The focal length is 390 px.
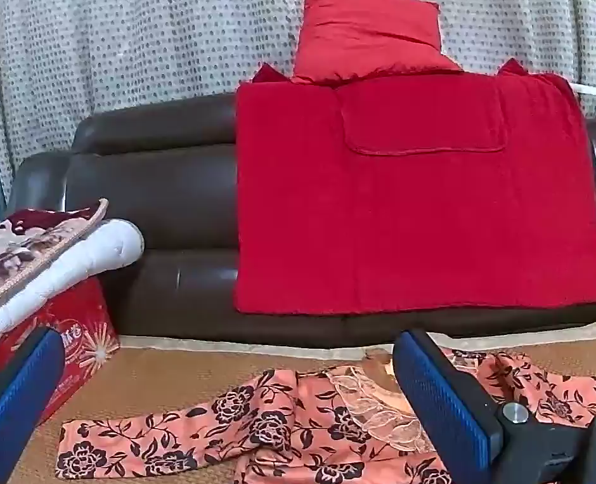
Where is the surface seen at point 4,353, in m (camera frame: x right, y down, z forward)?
(-0.446, 0.187, 0.469)

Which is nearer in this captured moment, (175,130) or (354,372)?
(354,372)

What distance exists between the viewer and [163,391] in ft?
2.089

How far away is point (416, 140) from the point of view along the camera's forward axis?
0.838 metres

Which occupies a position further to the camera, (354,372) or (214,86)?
(214,86)

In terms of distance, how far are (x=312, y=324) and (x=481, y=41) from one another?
3.347 feet

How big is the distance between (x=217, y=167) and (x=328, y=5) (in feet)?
1.859

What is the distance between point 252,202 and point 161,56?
57.3 cm

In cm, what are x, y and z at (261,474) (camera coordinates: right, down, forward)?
(-3.5, 31.0, 45.6)

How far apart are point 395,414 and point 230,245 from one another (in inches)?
20.05

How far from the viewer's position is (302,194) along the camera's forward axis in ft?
2.766

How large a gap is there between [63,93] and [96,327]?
2.706 feet

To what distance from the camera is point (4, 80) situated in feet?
3.295

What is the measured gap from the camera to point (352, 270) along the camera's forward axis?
814 millimetres

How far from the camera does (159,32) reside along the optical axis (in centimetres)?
98.6

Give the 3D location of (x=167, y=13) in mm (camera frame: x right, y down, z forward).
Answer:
(-362, -674, 963)

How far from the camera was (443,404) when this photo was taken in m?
0.089

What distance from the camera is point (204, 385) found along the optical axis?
65.8cm

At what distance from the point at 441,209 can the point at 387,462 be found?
53.1 cm

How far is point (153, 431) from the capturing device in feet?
1.735

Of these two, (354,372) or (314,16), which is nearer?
(354,372)
